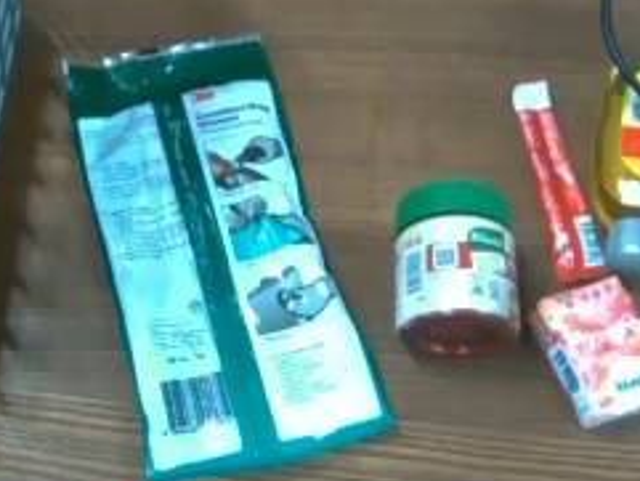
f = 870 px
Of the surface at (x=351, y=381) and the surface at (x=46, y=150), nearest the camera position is the surface at (x=351, y=381).
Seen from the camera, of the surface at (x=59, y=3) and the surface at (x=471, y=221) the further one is the surface at (x=59, y=3).
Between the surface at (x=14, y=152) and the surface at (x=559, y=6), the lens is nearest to the surface at (x=14, y=152).
